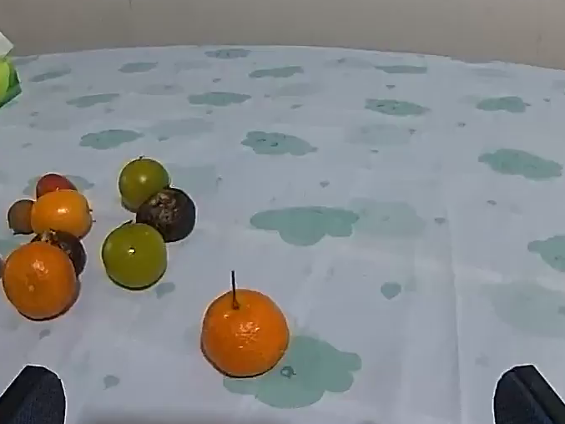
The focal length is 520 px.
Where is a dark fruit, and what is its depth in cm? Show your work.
Position in the image: (168, 209)
Opposite edges: (149, 198), (193, 228)
Apparent size = √((193 − 149)² + (228 − 198)²) = 53 px
Actual size ≈ 3.4 cm
Distance = focal length × actual size / apparent size = 520 × 3.4 / 53 = 33.4 cm
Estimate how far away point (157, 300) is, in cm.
27.7
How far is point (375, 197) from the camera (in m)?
0.36
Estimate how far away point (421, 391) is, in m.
0.22
